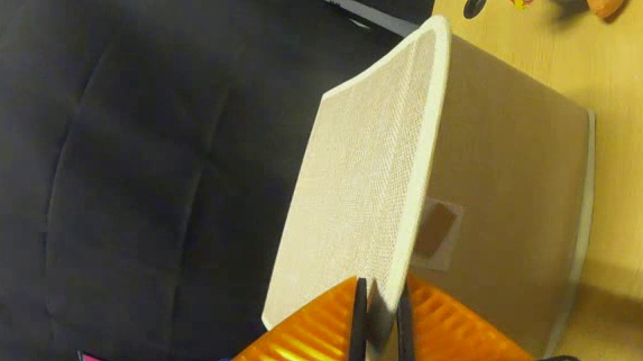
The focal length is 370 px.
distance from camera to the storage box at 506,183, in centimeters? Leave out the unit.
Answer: 18.4
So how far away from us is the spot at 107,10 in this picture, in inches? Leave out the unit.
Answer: 28.3
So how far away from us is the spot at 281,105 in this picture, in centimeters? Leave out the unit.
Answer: 84.3
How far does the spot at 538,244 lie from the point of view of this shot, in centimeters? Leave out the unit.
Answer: 19.7
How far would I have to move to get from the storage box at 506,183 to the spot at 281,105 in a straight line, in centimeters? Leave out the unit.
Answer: 71.7
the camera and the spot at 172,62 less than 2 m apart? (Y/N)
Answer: Y
